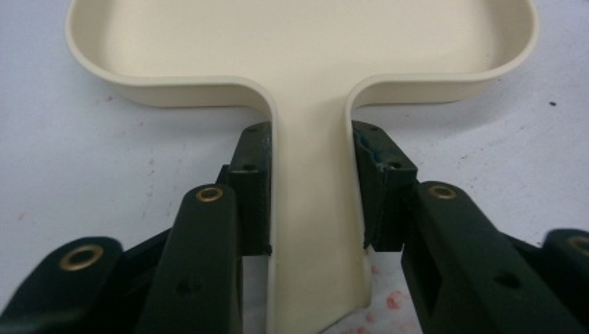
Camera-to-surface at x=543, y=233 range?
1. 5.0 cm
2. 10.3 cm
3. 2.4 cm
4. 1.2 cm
2. 10.3 cm
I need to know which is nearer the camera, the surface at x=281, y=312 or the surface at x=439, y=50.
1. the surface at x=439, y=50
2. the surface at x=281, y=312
2. the surface at x=281, y=312
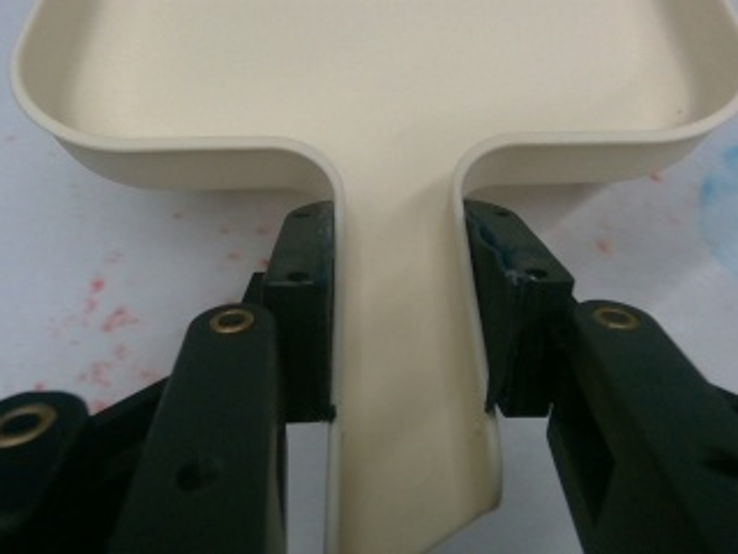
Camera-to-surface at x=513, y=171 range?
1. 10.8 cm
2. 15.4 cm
1. 10.8 cm
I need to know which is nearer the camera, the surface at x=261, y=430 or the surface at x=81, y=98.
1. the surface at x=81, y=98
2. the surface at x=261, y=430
2. the surface at x=261, y=430
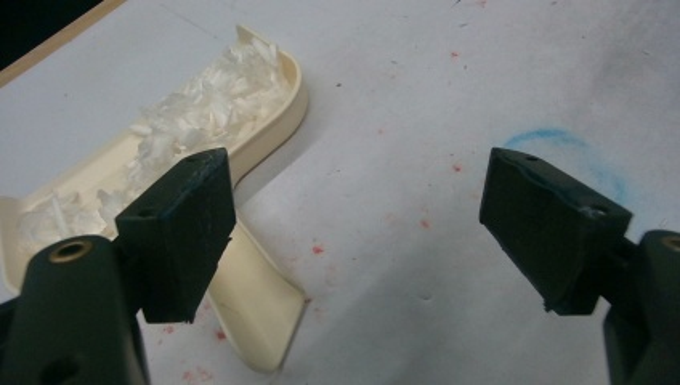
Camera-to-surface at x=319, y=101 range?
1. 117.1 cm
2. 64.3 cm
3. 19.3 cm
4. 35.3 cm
3. 19.3 cm
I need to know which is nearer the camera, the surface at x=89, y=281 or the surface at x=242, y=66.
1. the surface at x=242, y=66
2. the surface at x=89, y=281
2. the surface at x=89, y=281
